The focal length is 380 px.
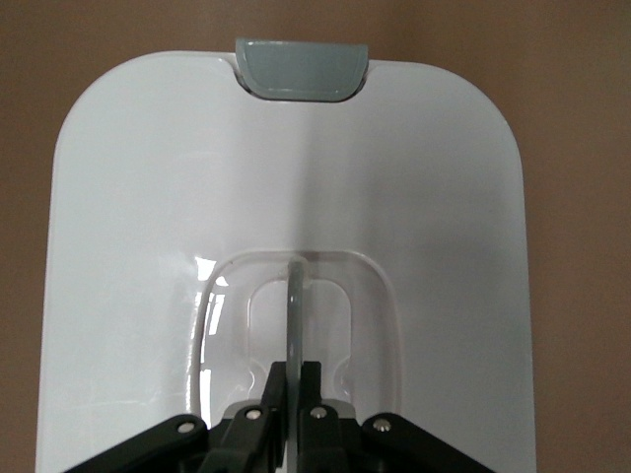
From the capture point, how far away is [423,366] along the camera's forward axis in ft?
0.643

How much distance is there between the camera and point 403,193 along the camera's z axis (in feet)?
0.680

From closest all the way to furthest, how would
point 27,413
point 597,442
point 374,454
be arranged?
point 374,454 < point 27,413 < point 597,442

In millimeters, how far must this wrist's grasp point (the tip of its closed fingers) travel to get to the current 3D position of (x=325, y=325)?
43

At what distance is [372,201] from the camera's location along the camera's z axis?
20.6 cm

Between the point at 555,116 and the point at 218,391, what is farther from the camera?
the point at 555,116

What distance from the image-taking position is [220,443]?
10.3 cm

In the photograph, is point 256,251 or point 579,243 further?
point 579,243

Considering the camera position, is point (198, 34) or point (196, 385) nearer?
point (196, 385)

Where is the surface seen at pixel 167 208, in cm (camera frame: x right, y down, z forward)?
(-7.9, -1.7, 19.9)

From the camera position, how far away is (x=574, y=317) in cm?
36.5

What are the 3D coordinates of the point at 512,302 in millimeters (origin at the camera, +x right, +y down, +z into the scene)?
(103, 32, 202)

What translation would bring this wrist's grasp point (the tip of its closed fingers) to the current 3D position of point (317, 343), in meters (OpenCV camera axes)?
(0.010, -0.009, 0.036)

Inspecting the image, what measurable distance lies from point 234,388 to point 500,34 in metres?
0.398

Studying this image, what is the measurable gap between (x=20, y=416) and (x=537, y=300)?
0.458 meters

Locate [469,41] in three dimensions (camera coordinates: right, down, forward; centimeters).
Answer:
(14.7, -19.4, 36.9)

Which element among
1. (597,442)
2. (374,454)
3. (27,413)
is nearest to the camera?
(374,454)

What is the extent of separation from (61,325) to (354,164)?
0.163 m

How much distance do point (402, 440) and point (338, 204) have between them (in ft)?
0.415

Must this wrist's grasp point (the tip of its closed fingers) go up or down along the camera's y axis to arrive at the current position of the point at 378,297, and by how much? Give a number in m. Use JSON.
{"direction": "up", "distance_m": 0.032}

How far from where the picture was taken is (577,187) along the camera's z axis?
0.373 meters

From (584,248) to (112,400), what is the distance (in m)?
0.411

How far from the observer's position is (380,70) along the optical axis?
8.24 inches

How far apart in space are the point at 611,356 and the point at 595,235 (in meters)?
0.118

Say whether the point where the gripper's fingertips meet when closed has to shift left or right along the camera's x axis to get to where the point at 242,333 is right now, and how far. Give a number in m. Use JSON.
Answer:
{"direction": "left", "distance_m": 0.029}

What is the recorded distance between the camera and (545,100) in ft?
1.228

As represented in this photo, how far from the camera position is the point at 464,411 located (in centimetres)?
19.1
